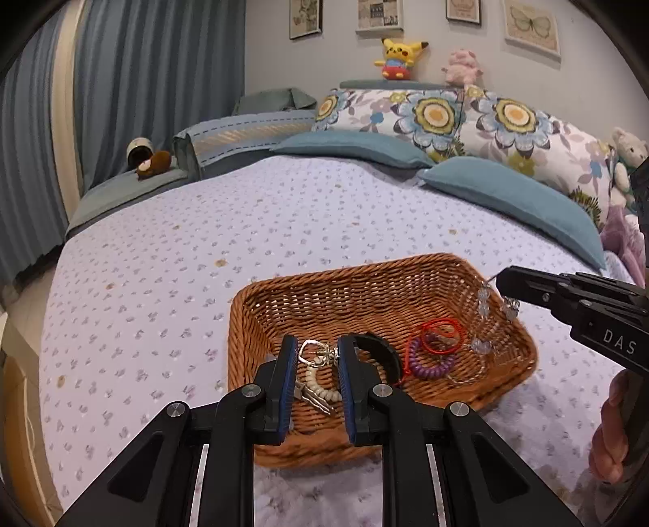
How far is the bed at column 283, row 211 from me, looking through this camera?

approx. 55.3 centimetres

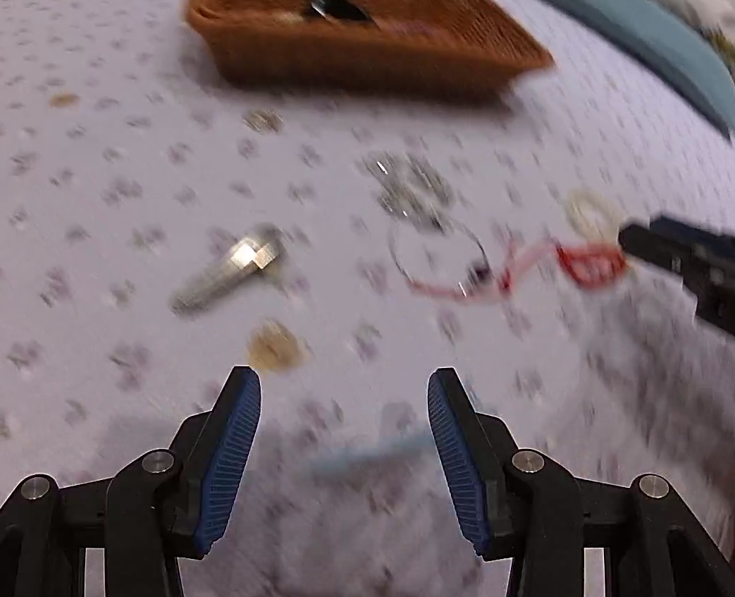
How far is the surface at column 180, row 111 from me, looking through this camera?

approx. 23.0 centimetres

